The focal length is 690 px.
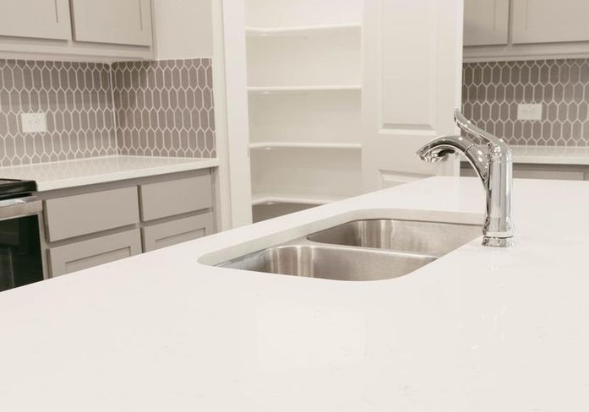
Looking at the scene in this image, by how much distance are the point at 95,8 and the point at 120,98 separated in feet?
2.20

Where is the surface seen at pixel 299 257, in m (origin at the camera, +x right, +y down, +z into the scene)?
(0.01, 0.12, 1.54)

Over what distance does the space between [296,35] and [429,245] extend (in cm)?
278

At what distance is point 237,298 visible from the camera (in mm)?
1022

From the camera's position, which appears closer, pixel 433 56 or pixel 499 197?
pixel 499 197

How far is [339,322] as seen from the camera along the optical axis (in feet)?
2.97

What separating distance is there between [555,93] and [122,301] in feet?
11.6

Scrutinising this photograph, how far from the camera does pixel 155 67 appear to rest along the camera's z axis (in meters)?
3.60

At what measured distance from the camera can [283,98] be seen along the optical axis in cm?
446

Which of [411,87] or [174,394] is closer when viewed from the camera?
[174,394]

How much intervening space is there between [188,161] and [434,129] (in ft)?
3.94

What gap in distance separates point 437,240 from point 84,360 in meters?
1.09

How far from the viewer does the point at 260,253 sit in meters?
1.48

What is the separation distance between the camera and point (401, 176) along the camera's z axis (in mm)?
3398

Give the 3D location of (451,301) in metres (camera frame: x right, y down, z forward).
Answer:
(0.23, 0.14, 0.99)

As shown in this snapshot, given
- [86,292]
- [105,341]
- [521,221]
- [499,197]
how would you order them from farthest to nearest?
1. [521,221]
2. [499,197]
3. [86,292]
4. [105,341]

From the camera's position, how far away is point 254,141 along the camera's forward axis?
14.9ft

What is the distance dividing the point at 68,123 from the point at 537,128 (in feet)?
8.64

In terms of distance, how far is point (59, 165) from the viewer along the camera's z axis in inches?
129

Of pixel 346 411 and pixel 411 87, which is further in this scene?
pixel 411 87

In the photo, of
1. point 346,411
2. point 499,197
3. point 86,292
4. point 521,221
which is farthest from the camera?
point 521,221

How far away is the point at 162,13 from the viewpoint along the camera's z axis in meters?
3.51

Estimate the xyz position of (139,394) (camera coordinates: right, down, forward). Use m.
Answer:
(-0.16, 0.19, 0.70)
